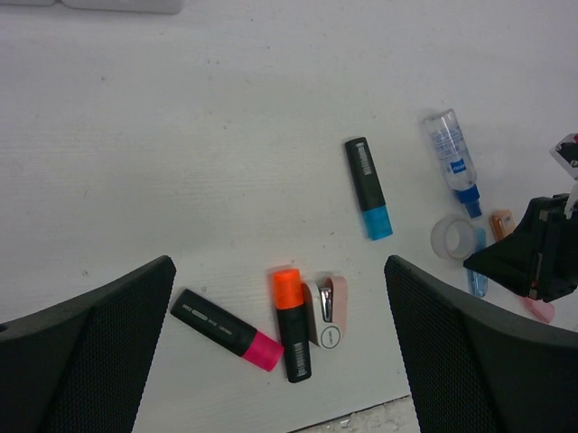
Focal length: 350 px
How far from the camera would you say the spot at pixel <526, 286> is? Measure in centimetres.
I'd say 34.6 centimetres.

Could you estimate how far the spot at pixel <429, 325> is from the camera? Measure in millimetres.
About 109 millimetres from the camera.

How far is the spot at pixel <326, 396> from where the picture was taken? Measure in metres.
Somewhere near 0.352 metres.

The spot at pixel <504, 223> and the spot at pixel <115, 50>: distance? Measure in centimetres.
My estimate is 45.6 centimetres.

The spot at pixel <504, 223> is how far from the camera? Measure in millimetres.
434 millimetres or so.

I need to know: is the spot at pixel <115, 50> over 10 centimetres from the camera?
Yes.

